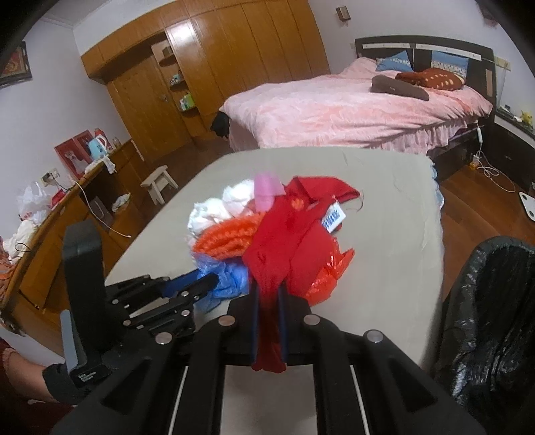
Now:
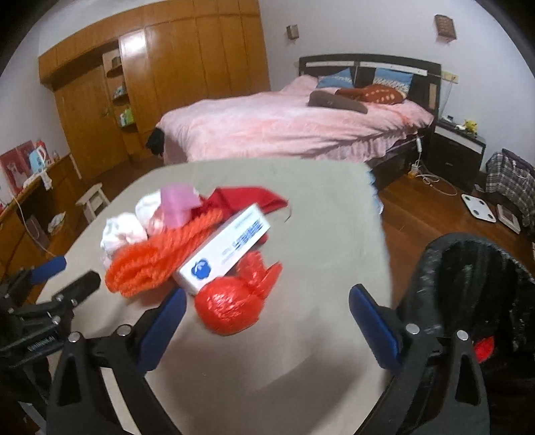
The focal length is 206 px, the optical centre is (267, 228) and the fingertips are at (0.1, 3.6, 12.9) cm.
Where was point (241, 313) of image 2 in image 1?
[318, 290]
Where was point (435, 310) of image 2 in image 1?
[472, 306]
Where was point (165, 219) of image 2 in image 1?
[255, 205]
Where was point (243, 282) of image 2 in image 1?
[322, 264]
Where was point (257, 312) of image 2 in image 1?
[331, 290]
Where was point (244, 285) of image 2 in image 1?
[323, 267]
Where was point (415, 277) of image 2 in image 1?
[463, 273]
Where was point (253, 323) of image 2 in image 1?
[326, 298]
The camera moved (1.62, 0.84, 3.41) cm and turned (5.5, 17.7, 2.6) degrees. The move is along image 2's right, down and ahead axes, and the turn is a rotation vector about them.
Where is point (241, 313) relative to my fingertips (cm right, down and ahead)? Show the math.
Match in image 1: (318, 290)
Lens distortion: too large to triangulate
Depth by eye: about 15.0 cm
Right of the camera: about -2.1 cm
Down from the camera: about 6.7 cm
From the fingertips = (right, down, depth) - fingertips = (-2.1, 6.7, 15.0) - (0.1, 3.6, 12.9) = (-2.2, 3.1, 2.1) cm
Between the fingers? no
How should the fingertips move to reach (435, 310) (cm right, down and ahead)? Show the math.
Match in image 1: (472, 306)
Lens distortion: too large to triangulate
Depth by eye: about 11.5 cm
Right of the camera: about 13.6 cm
Down from the camera: about 6.7 cm
From the fingertips = (right, down, depth) - fingertips = (13.6, 6.7, 11.5) - (0.1, 3.6, 12.9) = (13.5, 3.1, -1.4) cm
Between the fingers? no
